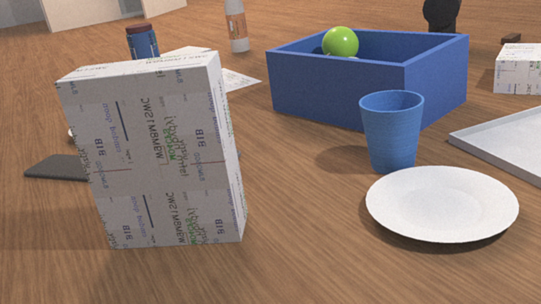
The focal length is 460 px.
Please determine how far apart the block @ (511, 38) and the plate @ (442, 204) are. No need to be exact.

about 0.75 m

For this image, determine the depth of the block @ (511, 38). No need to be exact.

about 1.11 m

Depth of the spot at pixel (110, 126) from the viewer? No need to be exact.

about 0.49 m

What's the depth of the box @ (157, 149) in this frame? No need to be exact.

about 0.50 m

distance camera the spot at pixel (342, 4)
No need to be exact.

about 2.03 m

